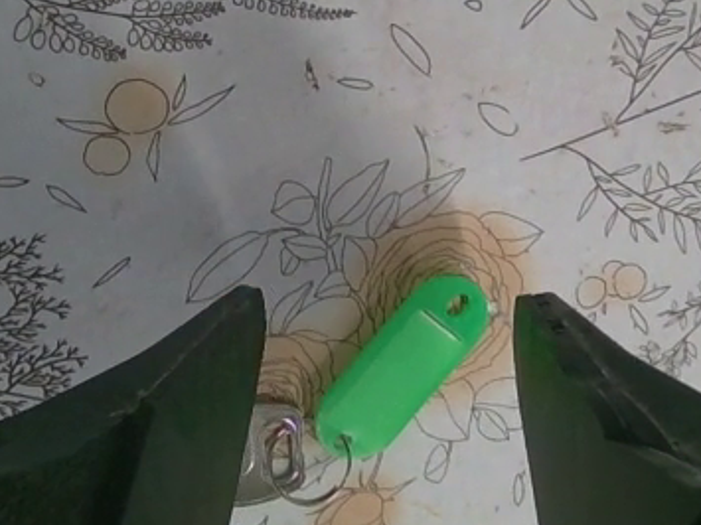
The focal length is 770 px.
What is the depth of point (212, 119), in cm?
15.0
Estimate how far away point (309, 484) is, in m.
0.174
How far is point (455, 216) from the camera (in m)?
0.169
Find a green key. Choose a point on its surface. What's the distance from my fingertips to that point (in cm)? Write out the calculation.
Where the fingertips would meet: pixel (384, 305), depth ~ 14.9 cm
Green key: pixel (441, 322), depth ~ 16.9 cm
Forward = object depth - fingertip depth = 16.9 - 14.9 = 2.0 cm
Right of the fingertips ~ 1.2 cm
Down from the fingertips ~ 0.6 cm
Distance = sqrt(forward**2 + right**2 + down**2) = sqrt(2.0**2 + 1.2**2 + 0.6**2) = 2.4 cm
